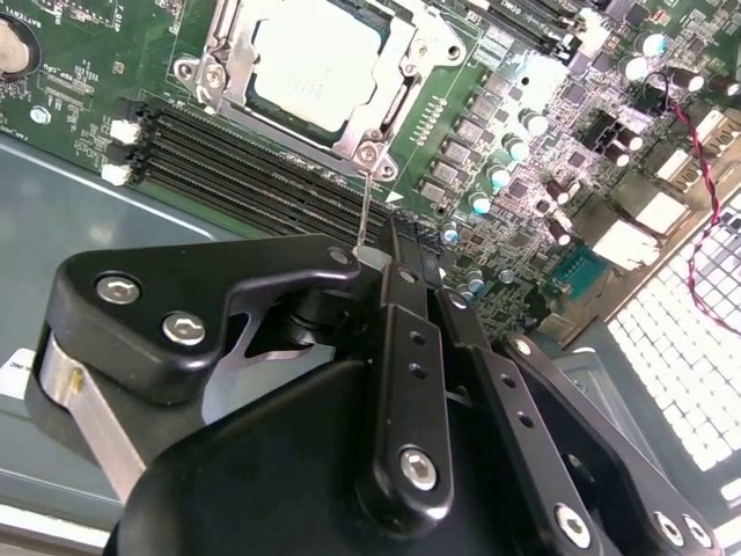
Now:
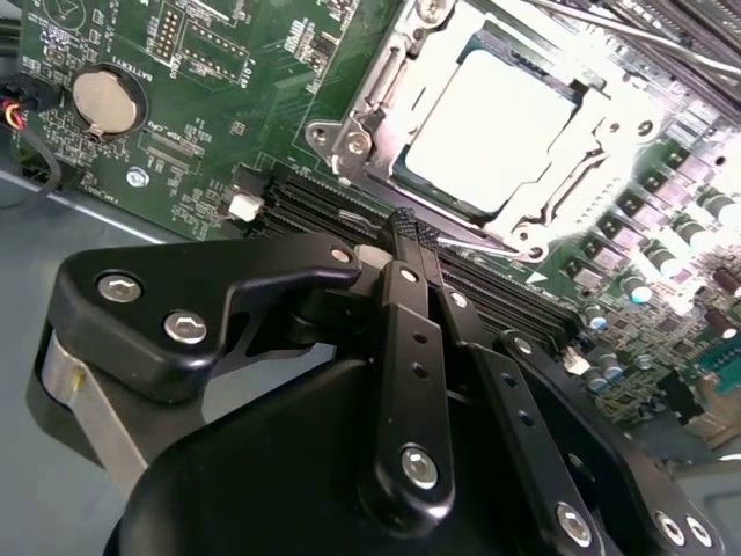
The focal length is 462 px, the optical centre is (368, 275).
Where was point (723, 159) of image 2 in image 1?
[527, 79]
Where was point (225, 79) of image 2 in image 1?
[101, 24]
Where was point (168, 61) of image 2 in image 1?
[52, 10]
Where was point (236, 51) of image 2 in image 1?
[107, 0]
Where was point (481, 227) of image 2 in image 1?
[330, 147]
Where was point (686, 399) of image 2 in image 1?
[541, 306]
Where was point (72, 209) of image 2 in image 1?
out of view
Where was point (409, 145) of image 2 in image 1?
[255, 73]
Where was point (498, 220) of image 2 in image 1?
[343, 140]
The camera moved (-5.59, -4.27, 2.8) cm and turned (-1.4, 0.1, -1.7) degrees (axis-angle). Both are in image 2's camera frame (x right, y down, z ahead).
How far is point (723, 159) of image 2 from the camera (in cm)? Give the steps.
In image 1: (527, 79)
Lens distortion: small
With the camera's turn undone = (527, 79) rotated by (1.4, -0.1, 1.7) degrees = (534, 71)
Disparity in x = 534 - 723 = -189 px
Pixels from centre = 534 - 368 = 166 px
Depth = (focal length * move right - pixels from centre * move ahead) / disparity = (462 * (-5.59) - 166 * 2.8) / (-189) = (-2582.58 - 464.8) / (-189) = -3047.38 / (-189) = 16.1 cm
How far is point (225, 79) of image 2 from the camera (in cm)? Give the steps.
In image 1: (101, 24)
Lens distortion: small
With the camera's turn undone = (101, 24) rotated by (1.4, -0.1, 1.7) degrees = (104, 1)
Disparity in x = 104 - 225 = -121 px
Pixels from centre = 104 - 368 = -264 px
Depth = (focal length * move right - pixels from centre * move ahead) / disparity = (462 * (-5.59) - (-264) * 2.8) / (-121) = (-2582.58 - (-739.2)) / (-121) = -1843.38 / (-121) = 15.2 cm
